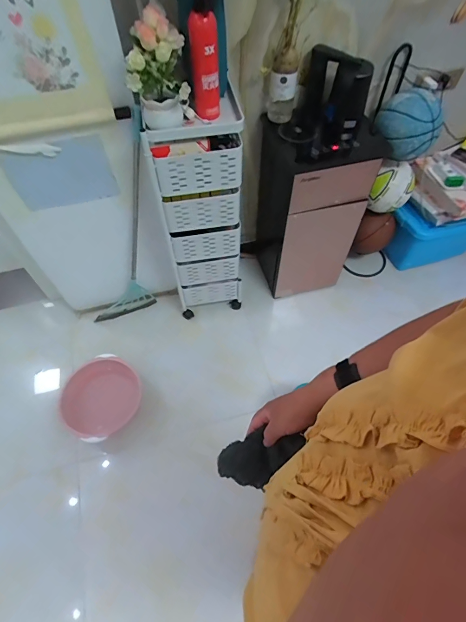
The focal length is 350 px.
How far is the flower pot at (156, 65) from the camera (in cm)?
85.4
